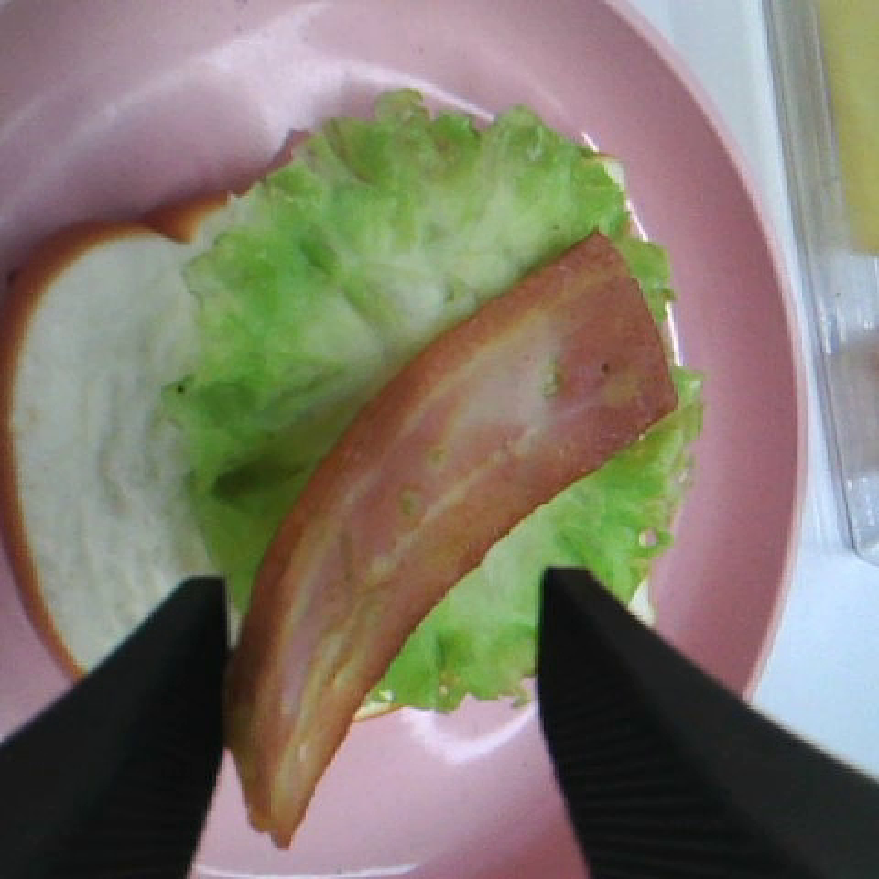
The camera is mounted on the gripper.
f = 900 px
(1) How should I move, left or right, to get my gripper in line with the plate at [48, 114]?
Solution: Left
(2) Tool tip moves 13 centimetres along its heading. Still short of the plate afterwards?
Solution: No
